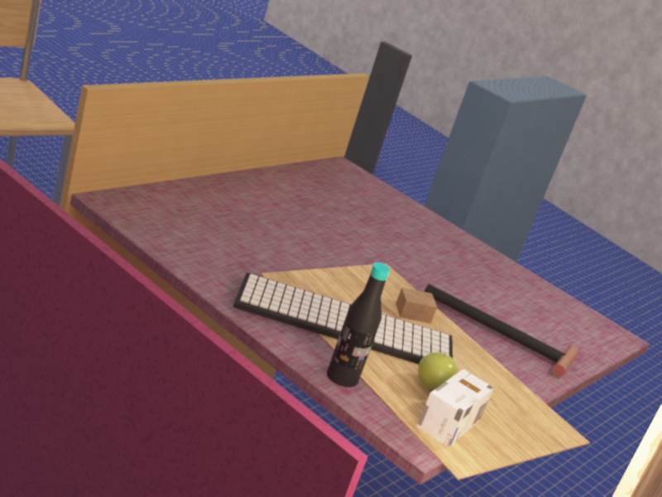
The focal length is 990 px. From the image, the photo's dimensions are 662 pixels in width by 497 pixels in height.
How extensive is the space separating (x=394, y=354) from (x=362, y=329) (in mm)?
203

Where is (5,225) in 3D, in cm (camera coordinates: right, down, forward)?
(-60.1, -4.2, 182.4)

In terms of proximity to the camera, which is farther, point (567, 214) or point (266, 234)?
point (567, 214)

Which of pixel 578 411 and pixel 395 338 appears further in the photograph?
pixel 578 411

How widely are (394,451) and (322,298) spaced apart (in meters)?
0.43

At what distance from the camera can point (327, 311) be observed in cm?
192.6

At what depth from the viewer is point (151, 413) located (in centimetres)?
162.9

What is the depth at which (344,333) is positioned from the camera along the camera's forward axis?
171.3 cm

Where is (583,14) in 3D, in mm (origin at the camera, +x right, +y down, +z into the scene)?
(1318, -1218, 5152)

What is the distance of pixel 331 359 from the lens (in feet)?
5.75

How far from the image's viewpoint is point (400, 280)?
7.138 ft

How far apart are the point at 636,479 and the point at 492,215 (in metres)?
2.09

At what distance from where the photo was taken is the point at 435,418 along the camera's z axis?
5.476 feet

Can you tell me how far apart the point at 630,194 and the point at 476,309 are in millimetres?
3208

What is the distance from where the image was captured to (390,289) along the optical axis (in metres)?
2.12

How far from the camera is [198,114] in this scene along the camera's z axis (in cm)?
225.7

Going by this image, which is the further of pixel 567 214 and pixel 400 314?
pixel 567 214
